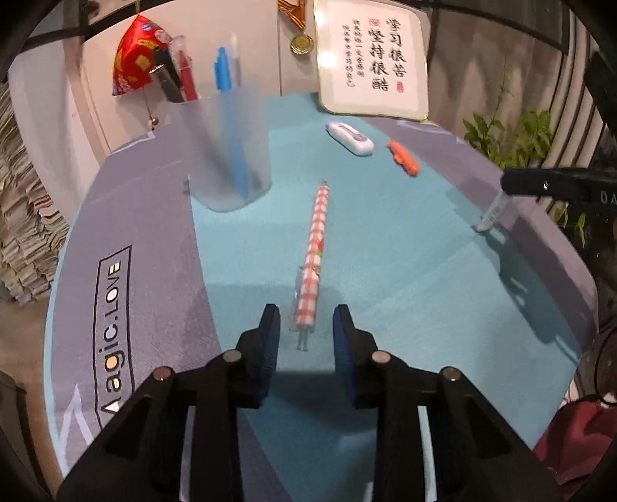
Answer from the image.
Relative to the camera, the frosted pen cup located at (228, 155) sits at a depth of 0.147 m.
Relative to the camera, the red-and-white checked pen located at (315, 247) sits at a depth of 0.157 m.
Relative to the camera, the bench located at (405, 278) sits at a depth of 0.144 m.
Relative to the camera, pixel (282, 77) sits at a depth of 0.519 m.
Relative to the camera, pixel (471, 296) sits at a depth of 0.133 m.
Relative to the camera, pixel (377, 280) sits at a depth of 0.143 m.
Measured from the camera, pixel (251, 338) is 0.088 m away.
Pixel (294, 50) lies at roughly 0.456 m from the camera.
